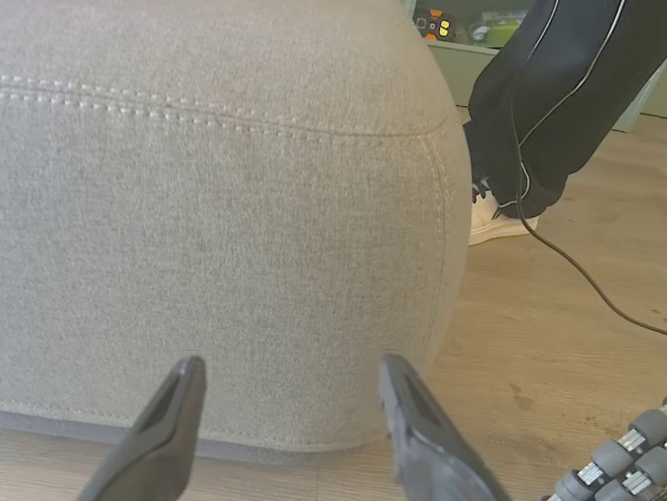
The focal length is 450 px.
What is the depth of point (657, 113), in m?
1.703
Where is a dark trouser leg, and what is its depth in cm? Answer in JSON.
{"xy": [566, 98], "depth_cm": 66.3}
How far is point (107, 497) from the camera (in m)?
0.069
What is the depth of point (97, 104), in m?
0.209
